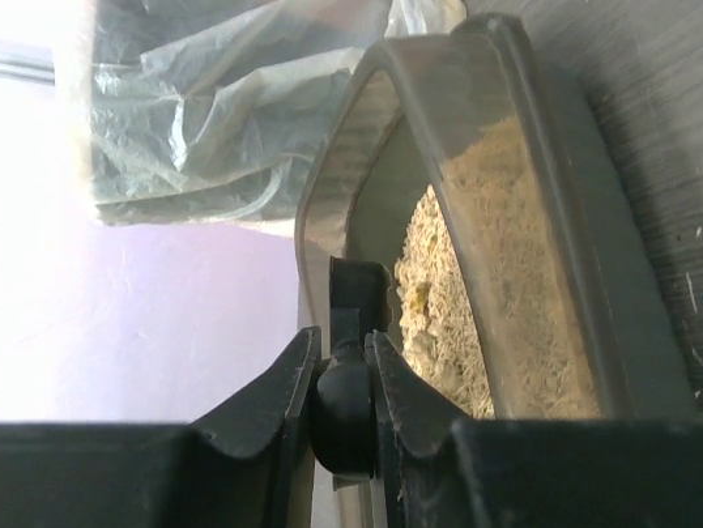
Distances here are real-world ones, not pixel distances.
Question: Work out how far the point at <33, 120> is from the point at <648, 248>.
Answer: about 94.7 cm

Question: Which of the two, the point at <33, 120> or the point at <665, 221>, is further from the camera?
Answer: the point at <33, 120>

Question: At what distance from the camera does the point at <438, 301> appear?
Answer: about 36.7 cm

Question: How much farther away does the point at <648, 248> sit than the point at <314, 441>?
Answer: about 12.9 cm

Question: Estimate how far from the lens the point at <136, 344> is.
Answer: about 85.0 cm

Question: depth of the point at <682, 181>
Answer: about 22.0 cm

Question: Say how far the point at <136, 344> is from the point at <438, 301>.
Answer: about 64.9 cm

